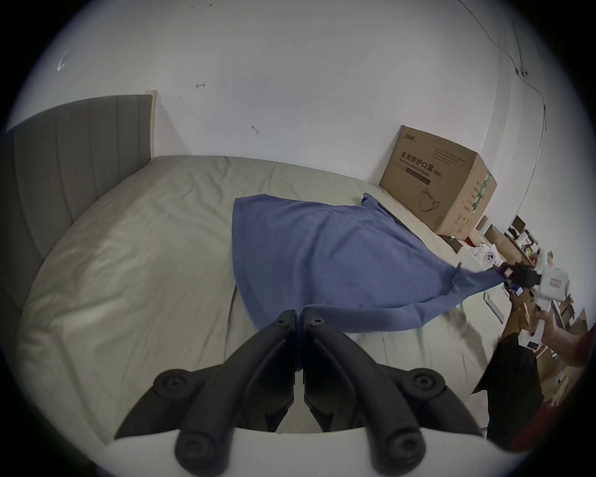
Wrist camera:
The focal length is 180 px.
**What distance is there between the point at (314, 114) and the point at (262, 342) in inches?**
about 41.6 in

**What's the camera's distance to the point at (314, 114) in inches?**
about 32.3 in

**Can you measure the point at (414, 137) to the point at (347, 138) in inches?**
about 18.1 in

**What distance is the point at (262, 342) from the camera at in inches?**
about 2.8 in

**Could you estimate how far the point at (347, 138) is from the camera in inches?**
about 37.4 in

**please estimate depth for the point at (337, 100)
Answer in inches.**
about 30.9 in

